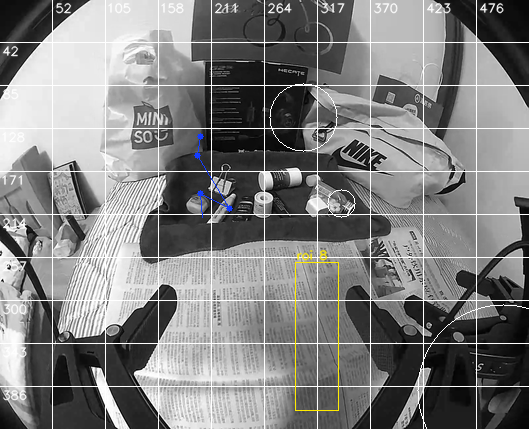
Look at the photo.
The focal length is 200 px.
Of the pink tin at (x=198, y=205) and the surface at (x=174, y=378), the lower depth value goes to the surface at (x=174, y=378).
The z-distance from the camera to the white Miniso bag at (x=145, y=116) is 10.9 inches.
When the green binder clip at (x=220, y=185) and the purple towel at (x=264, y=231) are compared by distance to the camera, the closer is the purple towel.
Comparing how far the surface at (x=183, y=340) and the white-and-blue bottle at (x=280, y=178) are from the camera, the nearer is the surface at (x=183, y=340).
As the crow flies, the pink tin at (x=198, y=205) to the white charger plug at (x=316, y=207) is 7.4 inches.
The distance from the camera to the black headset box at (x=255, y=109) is 14.8 inches.
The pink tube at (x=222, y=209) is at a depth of 12.3 inches.
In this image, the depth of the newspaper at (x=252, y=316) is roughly 8.5 inches.
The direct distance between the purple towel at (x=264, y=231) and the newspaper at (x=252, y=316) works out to 4.6 inches.
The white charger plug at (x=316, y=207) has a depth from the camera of 12.4 inches.
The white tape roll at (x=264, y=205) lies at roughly 12.0 inches from the camera.
